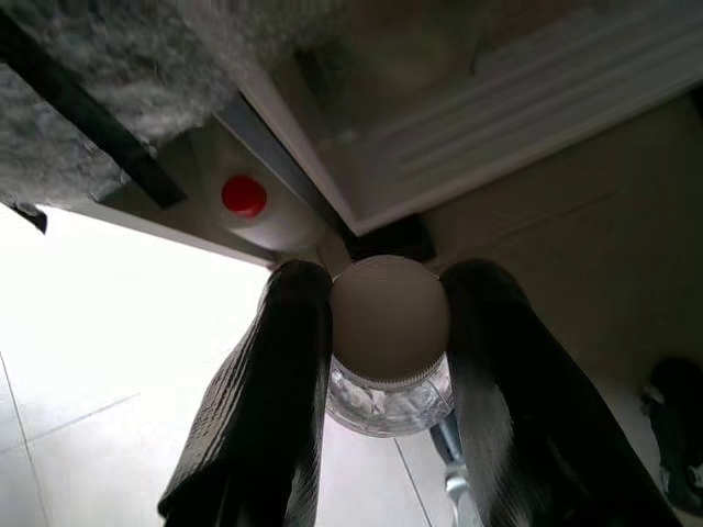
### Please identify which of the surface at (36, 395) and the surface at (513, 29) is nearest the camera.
surface at (513, 29)

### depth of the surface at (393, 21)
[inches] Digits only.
16.3

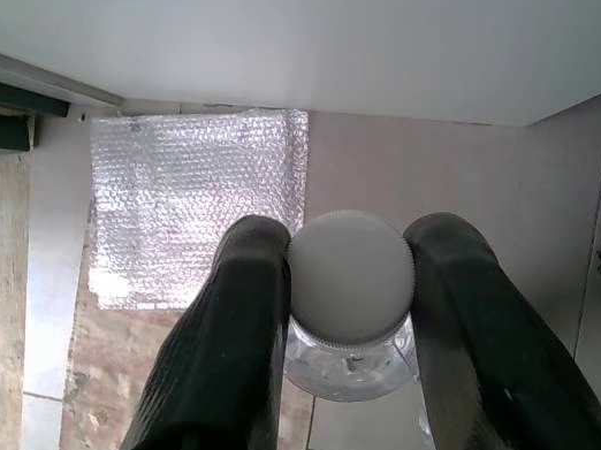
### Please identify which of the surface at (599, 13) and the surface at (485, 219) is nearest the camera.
surface at (599, 13)

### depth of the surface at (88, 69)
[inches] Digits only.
19.3

